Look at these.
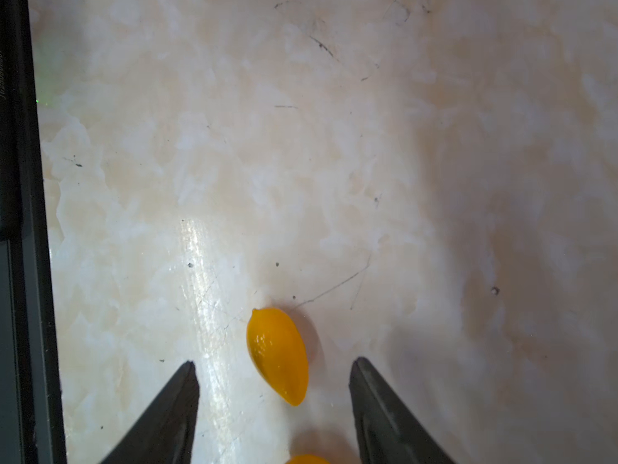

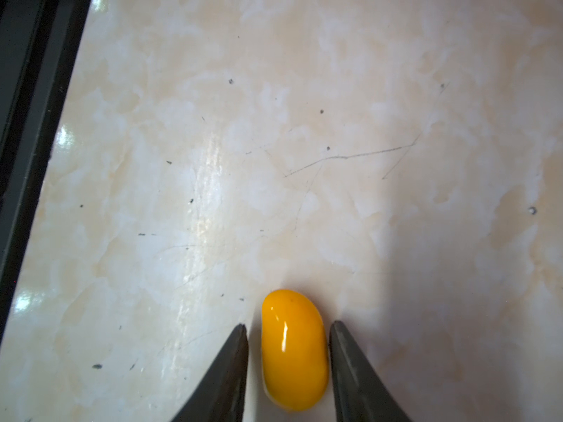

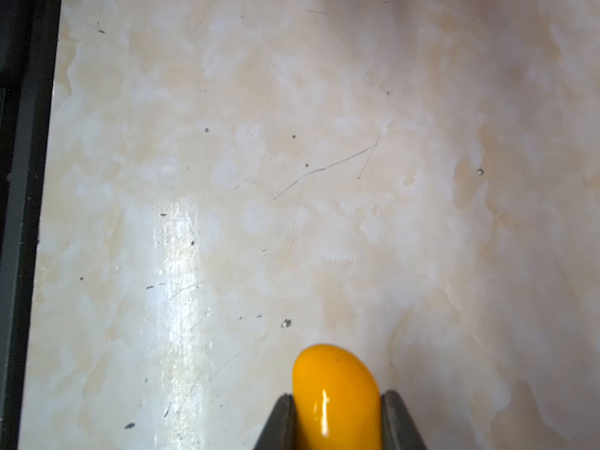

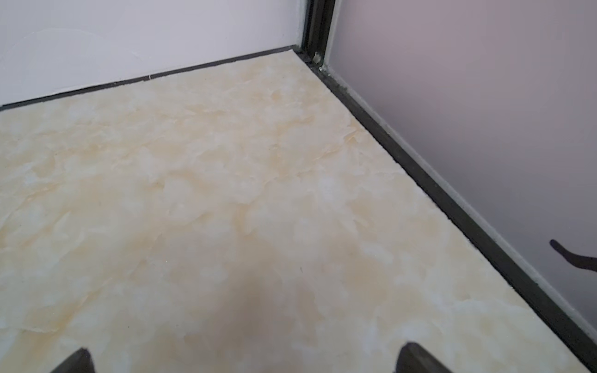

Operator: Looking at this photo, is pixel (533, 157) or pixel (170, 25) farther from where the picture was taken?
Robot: Between pixel (170, 25) and pixel (533, 157), the one that lies farther from the camera is pixel (170, 25).
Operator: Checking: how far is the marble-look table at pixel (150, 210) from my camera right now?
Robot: The marble-look table at pixel (150, 210) appears at a camera distance of 0.266 metres.
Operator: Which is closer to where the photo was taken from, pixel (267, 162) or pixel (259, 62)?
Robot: Between pixel (267, 162) and pixel (259, 62), the one that comes first in depth is pixel (267, 162).
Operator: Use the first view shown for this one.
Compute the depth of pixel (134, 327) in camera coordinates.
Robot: The z-distance from the camera to pixel (134, 327) is 0.143 metres.
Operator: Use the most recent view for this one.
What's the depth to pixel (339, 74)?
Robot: Relative to the camera, pixel (339, 74) sits at a depth of 0.484 metres.
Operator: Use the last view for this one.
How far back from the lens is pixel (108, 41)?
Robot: Pixel (108, 41) is at a depth of 0.370 metres.
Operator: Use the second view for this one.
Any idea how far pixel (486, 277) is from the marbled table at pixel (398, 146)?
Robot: Pixel (486, 277) and the marbled table at pixel (398, 146) are 0.065 metres apart.
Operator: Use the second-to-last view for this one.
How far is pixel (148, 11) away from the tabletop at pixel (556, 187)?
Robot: distance from pixel (148, 11) to the tabletop at pixel (556, 187) is roughly 0.258 metres
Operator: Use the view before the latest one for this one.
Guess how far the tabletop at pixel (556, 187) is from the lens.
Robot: The camera's distance to the tabletop at pixel (556, 187) comes out to 0.172 metres.
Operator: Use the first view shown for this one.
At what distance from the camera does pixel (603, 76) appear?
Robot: The range from the camera to pixel (603, 76) is 0.152 metres.
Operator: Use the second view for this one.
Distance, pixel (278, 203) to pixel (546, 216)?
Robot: As the crow flies, pixel (278, 203) to pixel (546, 216) is 0.120 metres.
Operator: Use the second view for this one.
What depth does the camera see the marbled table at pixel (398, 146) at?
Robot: The depth of the marbled table at pixel (398, 146) is 0.109 metres.
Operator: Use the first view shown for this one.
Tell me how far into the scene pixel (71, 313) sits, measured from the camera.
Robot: Pixel (71, 313) lies at roughly 0.144 metres from the camera.
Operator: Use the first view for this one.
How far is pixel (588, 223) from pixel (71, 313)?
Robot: A string stretched from pixel (588, 223) to pixel (71, 313) would measure 0.266 metres.
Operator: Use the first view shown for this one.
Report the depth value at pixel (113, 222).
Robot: The camera sees pixel (113, 222) at a depth of 0.149 metres.
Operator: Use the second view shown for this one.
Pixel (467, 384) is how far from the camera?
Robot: The distance between the lens and pixel (467, 384) is 0.096 metres.
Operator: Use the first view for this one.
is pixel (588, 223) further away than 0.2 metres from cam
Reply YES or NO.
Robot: NO
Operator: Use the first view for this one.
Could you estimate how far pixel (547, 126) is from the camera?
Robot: The camera's distance to pixel (547, 126) comes out to 0.150 metres.
